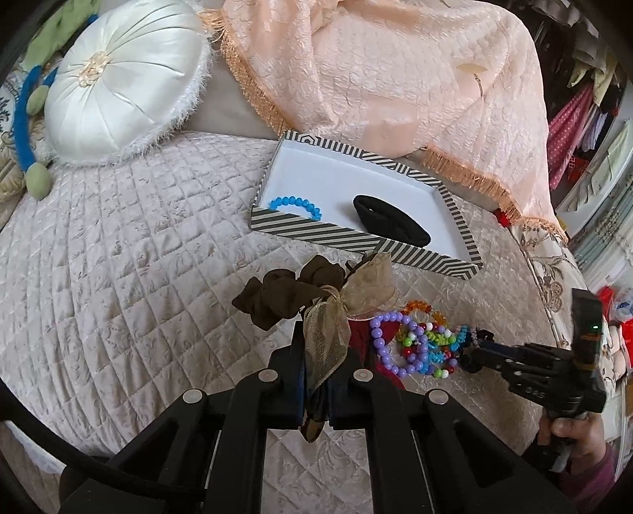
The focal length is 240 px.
<question>Does point <420, 350> or point <427, 313> sit farther from the camera?</question>
<answer>Point <427, 313>.</answer>
<question>Does point <314, 211> or point <407, 112> sit farther from the camera?</question>
<answer>Point <407, 112>.</answer>
<question>Does point <461, 307> or point <470, 156> sit farther from the camera?</question>
<answer>Point <470, 156>.</answer>
<question>Work out how far point <127, 282> is from the camera's viewpoint. Give it in centimetres. A rough figure will do.</question>
<answer>Roughly 19 centimetres.</answer>
<question>Estimate the true distance between point <427, 313> and point <470, 156>. Give it in centimetres. A rough figure will do.</question>
<answer>Roughly 40 centimetres.</answer>
